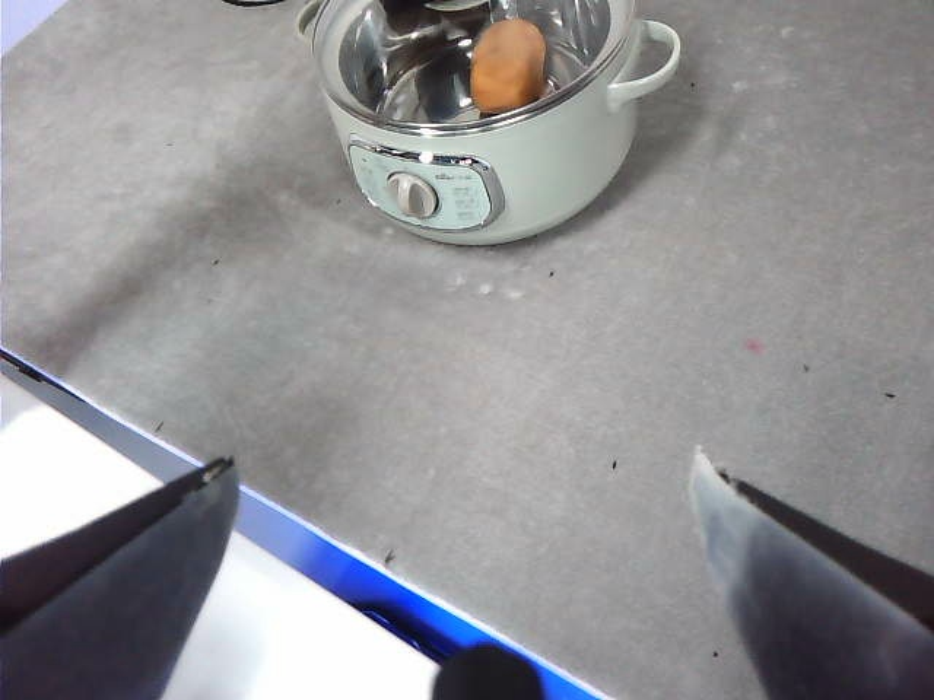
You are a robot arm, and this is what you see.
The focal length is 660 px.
[INFO] Euclidean distance to the orange-brown potato at column 510, row 66 from fingertips: 18 inches
